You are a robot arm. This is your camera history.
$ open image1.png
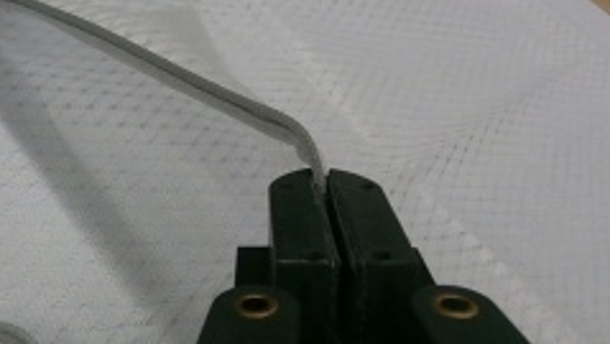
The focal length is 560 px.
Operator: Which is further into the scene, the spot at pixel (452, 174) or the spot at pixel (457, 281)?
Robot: the spot at pixel (452, 174)
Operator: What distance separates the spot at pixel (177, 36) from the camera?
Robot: 0.208 m
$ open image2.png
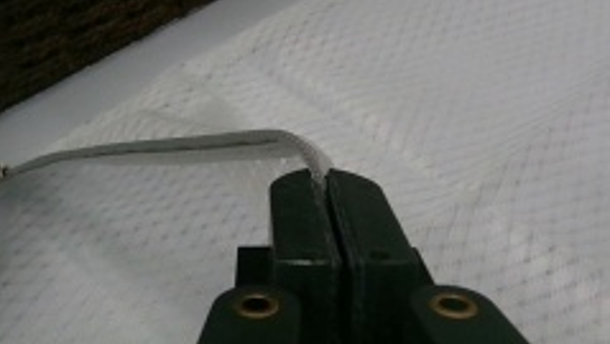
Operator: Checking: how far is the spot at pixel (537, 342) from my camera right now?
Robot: 0.148 m
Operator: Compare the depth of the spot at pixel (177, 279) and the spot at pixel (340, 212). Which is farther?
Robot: the spot at pixel (177, 279)
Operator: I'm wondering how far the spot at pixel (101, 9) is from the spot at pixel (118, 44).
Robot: 0.020 m
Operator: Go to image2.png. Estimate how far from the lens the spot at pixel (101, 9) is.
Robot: 0.250 m
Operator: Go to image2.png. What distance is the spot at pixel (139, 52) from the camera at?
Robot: 0.266 m
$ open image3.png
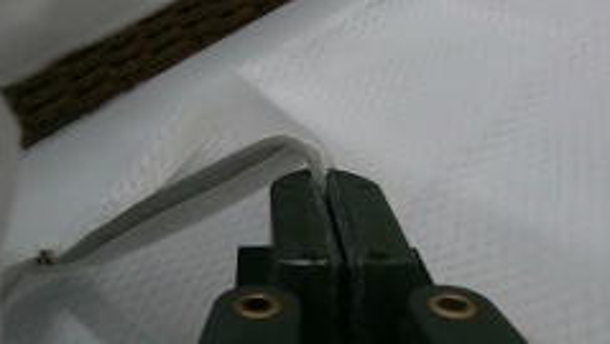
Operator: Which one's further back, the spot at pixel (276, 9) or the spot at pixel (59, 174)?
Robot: the spot at pixel (276, 9)
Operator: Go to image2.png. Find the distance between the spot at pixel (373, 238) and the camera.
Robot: 0.084 m
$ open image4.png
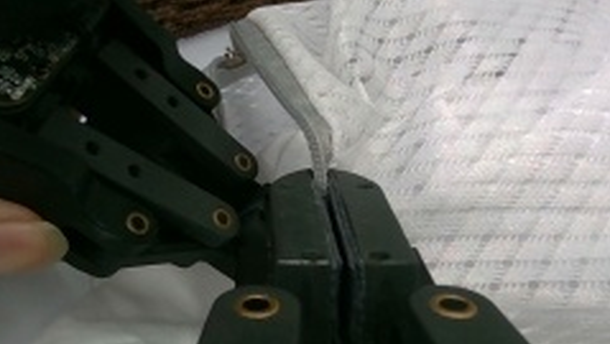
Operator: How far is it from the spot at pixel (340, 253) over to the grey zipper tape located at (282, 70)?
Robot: 0.078 m
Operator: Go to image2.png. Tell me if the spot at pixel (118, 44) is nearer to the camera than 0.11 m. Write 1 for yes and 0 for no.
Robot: 0
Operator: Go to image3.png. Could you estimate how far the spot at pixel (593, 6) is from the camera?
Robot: 0.331 m
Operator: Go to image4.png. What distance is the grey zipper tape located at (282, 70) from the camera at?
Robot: 0.167 m
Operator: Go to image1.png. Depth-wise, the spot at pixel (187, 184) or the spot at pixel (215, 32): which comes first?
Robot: the spot at pixel (187, 184)
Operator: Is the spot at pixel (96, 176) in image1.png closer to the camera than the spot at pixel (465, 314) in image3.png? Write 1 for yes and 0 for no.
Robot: 0
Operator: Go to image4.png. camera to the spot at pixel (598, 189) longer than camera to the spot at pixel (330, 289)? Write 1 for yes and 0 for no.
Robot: 1
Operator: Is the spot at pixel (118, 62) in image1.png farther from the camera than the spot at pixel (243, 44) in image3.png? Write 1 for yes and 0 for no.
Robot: 0
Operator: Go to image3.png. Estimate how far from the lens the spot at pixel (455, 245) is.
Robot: 0.209 m
